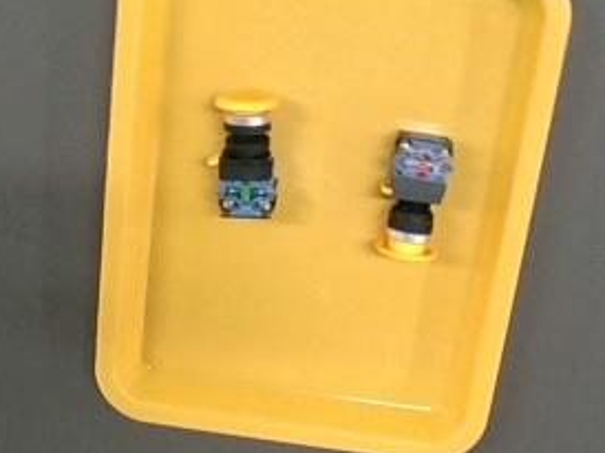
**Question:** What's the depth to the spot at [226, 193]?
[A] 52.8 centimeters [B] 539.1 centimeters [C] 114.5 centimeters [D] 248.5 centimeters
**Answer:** [A]

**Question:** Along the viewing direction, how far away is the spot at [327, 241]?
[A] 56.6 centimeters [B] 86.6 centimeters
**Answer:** [A]

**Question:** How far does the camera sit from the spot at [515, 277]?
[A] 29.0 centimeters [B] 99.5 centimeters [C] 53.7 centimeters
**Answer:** [C]

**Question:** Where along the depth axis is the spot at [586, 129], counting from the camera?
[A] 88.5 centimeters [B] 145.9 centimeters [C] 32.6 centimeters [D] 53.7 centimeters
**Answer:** [D]

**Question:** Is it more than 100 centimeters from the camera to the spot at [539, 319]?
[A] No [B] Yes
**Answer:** [A]

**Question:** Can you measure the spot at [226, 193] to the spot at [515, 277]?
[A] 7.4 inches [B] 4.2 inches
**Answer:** [A]

